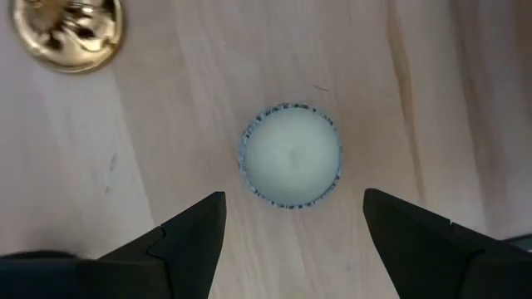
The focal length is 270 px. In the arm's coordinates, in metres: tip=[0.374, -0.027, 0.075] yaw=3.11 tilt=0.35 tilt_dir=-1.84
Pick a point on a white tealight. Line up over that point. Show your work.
White tealight: pixel (293, 149)
Where the gripper would land: (278, 184)
Gap right in the picture ≈ 0.008 m
Gap up in the picture ≈ 0.021 m
Picture right, in the arm's axes = (cos(yaw), sin(yaw)) = (cos(3.11), sin(3.11)) = (-1.000, 0.032)
Picture up, in the arm's axes = (-sin(yaw), cos(yaw)) = (-0.032, -1.000)
Move = gap right × picture right + gap up × picture up = 0.008 × (-1.000, 0.032) + 0.021 × (-0.032, -1.000) = (-0.009, -0.021) m
New position = tip + move = (0.374, -0.027) + (-0.009, -0.021) = (0.365, -0.048) m
Length of the move = √((-0.009)² + (-0.021)²) = 0.023 m
Lined up to begin with (within 0.02 m)? 0.023 ≥ 0.02, so no
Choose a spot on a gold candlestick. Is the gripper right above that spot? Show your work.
Gold candlestick: pixel (69, 30)
Where the gripper would land: (278, 184)
Gap right in the picture ≈ -0.126 m
Gap up in the picture ≈ 0.094 m
Picture right, in the arm's axes = (cos(yaw), sin(yaw)) = (cos(3.11), sin(3.11)) = (-1.000, 0.032)
Picture up, in the arm's axes = (-sin(yaw), cos(yaw)) = (-0.032, -1.000)
Move = gap right × picture right + gap up × picture up = -0.126 × (-1.000, 0.032) + 0.094 × (-0.032, -1.000) = (0.123, -0.098) m
New position = tip + move = (0.374, -0.027) + (0.123, -0.098) = (0.497, -0.125) m
Length of the move = √(0.123² + (-0.098)²) = 0.157 m
Lined up (within 0.02 m)? 0.157 ≥ 0.02, so no
